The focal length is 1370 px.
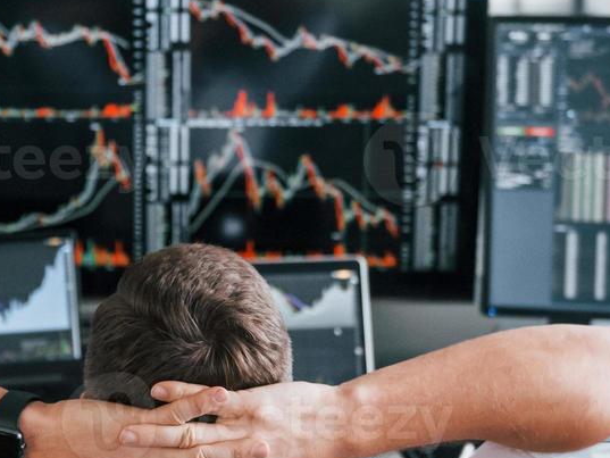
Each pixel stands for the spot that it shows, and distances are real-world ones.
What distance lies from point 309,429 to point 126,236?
1109 mm

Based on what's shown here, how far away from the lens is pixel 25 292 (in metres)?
1.91

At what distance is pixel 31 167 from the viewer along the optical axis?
2006 millimetres

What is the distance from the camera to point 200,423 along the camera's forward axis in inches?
36.8

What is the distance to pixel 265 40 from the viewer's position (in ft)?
6.54

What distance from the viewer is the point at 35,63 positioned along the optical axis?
1.98 meters

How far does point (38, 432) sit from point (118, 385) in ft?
0.22

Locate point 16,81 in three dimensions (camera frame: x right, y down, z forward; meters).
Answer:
(-0.42, -0.22, 1.98)

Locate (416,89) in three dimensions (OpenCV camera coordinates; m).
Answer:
(0.16, -0.21, 2.02)

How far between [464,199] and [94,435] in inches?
46.3

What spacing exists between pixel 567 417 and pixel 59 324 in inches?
40.7

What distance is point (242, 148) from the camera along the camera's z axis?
6.64ft

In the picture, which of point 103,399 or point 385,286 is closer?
point 103,399

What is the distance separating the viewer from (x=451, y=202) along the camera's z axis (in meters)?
2.06

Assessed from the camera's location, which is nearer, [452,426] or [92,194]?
[452,426]

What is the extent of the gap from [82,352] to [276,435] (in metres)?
1.04

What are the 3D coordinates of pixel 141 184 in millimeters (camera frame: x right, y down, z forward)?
(-244, -66, 2030)

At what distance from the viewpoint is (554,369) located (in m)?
1.04

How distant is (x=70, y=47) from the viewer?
198cm

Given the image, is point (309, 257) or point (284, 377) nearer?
point (284, 377)

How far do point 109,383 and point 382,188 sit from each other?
113cm
